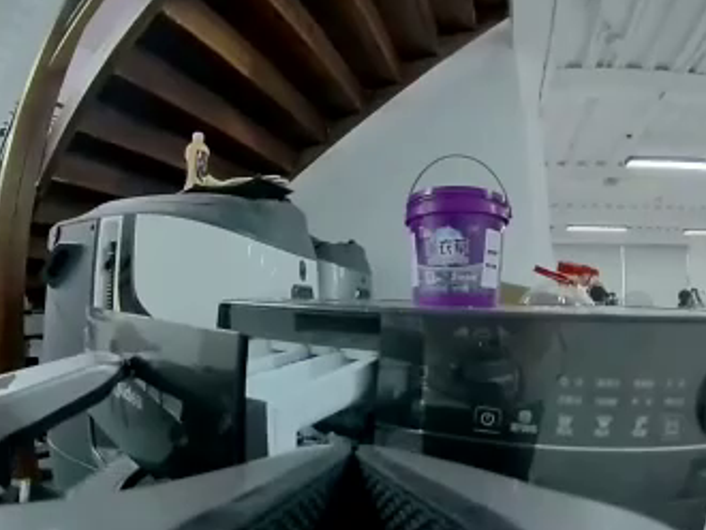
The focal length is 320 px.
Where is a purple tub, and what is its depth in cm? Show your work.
Pixel: (454, 238)
Edges: (411, 237), (502, 249)
Span in pixels = √((502 - 411)² + (249 - 237)²) = 92 px
Actual span ≈ 13.6 cm
Distance from the camera = focal length · actual span / span in pixels = 320 · 13.6 / 92 = 47.3 cm
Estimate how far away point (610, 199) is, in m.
3.785
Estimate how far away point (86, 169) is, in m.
1.165
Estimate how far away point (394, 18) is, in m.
1.338
